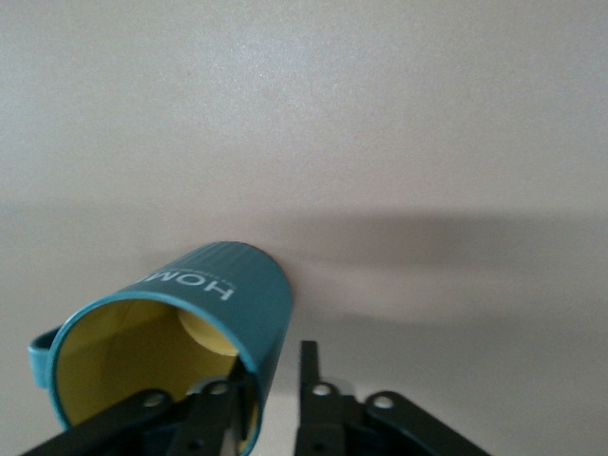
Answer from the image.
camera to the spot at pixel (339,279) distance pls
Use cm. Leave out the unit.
21.2
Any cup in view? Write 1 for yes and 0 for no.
1
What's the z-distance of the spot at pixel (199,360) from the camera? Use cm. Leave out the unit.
20.9
